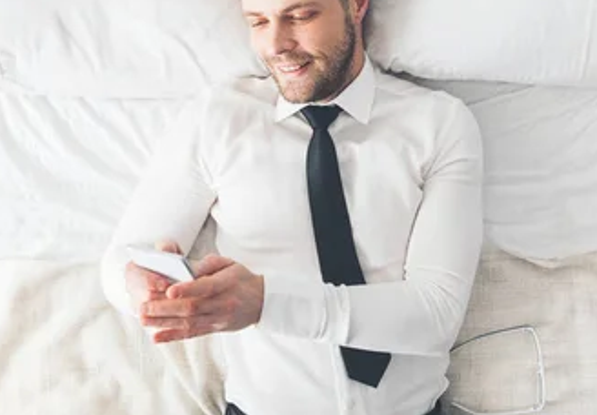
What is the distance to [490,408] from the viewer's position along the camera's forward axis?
184 cm

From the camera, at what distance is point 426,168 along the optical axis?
68.0 inches

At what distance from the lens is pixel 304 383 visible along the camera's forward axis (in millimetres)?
1708

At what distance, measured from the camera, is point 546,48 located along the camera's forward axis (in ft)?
5.69

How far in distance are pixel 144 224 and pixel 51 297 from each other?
294 mm

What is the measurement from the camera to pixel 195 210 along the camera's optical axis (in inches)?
68.5

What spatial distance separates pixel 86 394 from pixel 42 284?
0.72ft

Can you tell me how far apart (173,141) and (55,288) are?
0.37 m

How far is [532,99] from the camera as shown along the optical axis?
1.86 meters

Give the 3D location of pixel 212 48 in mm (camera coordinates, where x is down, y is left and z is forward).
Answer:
(-287, 155, 1772)

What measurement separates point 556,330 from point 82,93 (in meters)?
0.99

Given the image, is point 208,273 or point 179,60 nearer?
point 208,273

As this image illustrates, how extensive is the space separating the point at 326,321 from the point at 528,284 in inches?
19.5

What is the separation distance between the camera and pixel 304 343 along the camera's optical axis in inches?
66.9

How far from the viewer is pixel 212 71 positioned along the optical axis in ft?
5.90

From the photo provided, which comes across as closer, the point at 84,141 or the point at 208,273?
the point at 208,273

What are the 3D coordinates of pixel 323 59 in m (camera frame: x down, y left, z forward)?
(-0.25, -0.04, 1.66)

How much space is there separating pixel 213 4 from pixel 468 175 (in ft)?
1.78

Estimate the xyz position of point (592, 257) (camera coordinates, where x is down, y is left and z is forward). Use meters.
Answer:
(0.10, -0.56, 1.87)

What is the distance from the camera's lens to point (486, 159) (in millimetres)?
1865
